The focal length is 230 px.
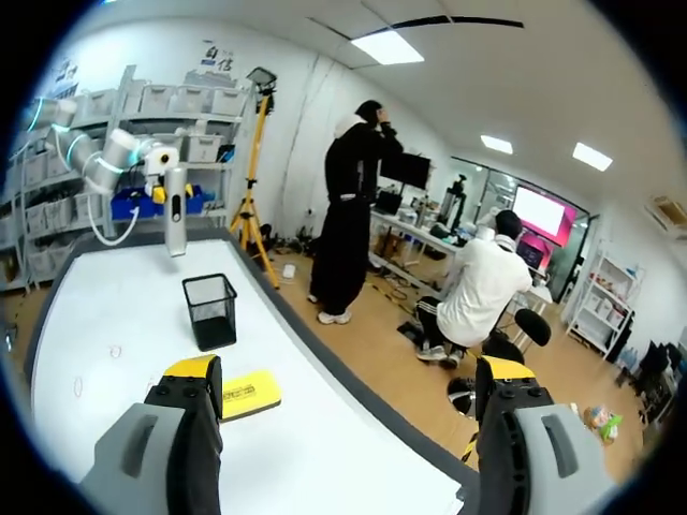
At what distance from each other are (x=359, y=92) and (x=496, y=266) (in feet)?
10.313

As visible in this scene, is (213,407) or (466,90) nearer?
(213,407)

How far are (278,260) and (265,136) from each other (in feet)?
4.780

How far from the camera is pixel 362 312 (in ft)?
6.301

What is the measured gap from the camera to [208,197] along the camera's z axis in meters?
1.672

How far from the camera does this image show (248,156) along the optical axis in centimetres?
214.3

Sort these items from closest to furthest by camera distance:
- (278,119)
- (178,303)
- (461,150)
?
(178,303) < (278,119) < (461,150)

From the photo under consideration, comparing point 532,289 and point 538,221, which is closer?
point 532,289

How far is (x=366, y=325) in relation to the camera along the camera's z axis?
1761 mm

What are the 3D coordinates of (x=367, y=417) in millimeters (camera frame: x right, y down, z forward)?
(26, 220, 266)

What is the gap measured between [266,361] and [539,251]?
6.587 ft

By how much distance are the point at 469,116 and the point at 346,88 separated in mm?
2239

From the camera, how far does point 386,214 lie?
2232 millimetres

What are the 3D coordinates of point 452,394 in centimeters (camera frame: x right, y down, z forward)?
(67.7, 86.4, 119.0)

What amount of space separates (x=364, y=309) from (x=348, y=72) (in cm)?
322.1

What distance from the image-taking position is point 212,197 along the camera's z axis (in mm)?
1703

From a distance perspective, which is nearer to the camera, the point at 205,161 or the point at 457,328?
the point at 457,328

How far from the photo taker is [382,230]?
11.756 feet

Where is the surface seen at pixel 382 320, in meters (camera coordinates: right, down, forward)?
(0.286, 0.493, 1.879)

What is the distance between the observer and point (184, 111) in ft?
3.640

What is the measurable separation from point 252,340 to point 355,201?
3.690ft

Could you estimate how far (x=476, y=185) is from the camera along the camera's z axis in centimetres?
489.6

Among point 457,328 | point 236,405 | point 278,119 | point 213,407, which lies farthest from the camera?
point 278,119
